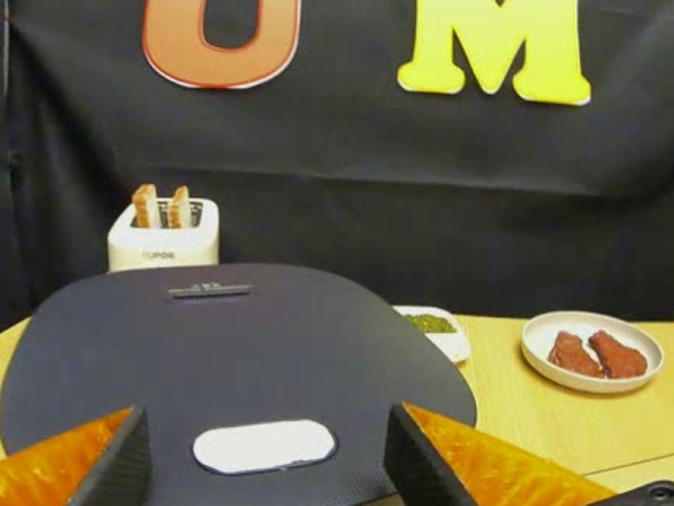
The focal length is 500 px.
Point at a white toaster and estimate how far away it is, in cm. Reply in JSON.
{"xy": [164, 244], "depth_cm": 51.0}
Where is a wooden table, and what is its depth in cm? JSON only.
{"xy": [663, 425], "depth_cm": 32.8}
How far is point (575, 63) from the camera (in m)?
0.701
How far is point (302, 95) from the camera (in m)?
0.769
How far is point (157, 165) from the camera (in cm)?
81.1
